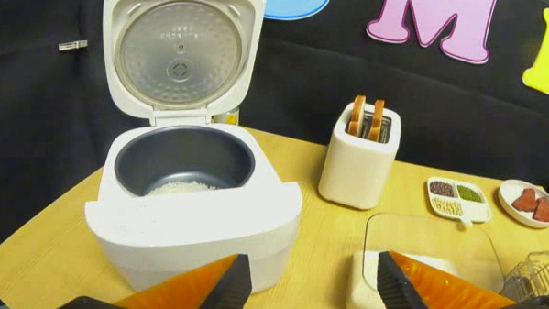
Prompt: Would you mind estimating how wide the chopstick holder is?
Response: 120 mm.

Prompt: Please tell me the depth of the chopstick holder as seen from the camera.
Response: 501 mm.

